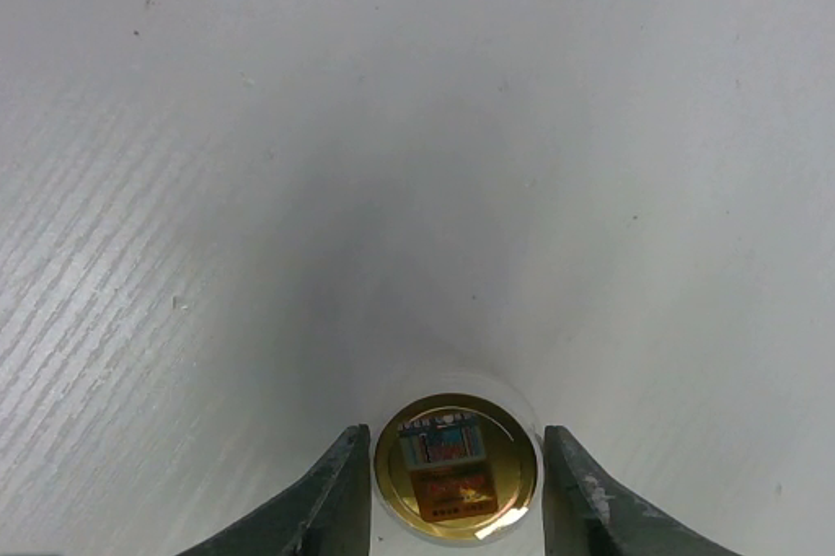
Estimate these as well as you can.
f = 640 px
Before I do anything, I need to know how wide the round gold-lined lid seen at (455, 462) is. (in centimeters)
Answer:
approximately 3 cm
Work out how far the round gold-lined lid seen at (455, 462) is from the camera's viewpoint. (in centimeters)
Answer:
approximately 14 cm
